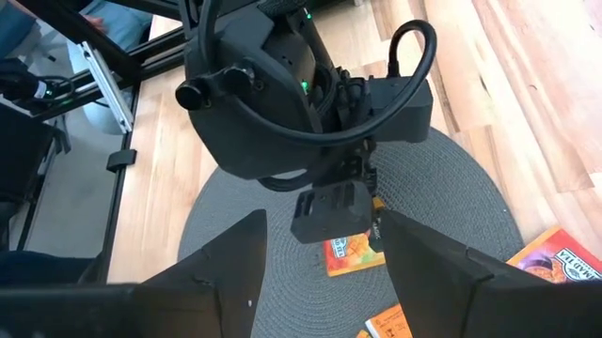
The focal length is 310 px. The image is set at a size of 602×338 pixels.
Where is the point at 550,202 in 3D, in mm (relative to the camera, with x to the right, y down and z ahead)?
(224, 28, 267)

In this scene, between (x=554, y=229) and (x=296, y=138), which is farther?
(x=554, y=229)

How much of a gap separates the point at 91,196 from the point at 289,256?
1.871 m

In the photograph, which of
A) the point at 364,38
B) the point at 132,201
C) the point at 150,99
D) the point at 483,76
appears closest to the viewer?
the point at 483,76

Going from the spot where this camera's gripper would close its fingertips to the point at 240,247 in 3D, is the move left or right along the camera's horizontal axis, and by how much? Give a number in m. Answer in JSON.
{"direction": "left", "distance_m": 0.024}

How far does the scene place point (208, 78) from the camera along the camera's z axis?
0.436 ft

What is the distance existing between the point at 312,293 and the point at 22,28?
10.670 feet

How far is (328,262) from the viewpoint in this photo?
316mm

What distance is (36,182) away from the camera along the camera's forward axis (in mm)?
2007

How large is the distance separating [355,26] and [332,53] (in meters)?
0.050

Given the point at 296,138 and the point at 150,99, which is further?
the point at 150,99

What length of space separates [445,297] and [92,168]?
222.9 cm

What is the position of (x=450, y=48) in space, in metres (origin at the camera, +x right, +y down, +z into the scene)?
(0.181, -0.146, 0.359)

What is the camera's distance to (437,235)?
84 mm

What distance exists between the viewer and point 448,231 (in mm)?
287

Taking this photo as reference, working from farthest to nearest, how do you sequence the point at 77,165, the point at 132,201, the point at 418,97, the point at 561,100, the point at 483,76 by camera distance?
1. the point at 77,165
2. the point at 132,201
3. the point at 483,76
4. the point at 561,100
5. the point at 418,97

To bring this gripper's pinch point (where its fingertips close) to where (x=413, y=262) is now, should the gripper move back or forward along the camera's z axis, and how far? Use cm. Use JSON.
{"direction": "back", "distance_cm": 2.5}

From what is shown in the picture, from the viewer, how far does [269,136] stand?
0.487 feet

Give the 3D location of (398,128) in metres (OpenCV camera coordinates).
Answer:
(0.073, -0.031, 0.220)

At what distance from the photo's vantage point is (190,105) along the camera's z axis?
5.56 inches

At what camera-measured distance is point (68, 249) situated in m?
1.666

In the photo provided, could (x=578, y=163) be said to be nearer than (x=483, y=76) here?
Yes

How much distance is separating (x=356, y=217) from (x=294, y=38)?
11.0 centimetres

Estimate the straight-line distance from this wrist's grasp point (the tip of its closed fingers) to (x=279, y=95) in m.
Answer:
0.062

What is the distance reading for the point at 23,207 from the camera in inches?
77.94

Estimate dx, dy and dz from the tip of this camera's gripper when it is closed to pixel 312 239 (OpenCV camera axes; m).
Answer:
(0.000, 0.030, 0.105)

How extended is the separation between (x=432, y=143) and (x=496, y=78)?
0.100m
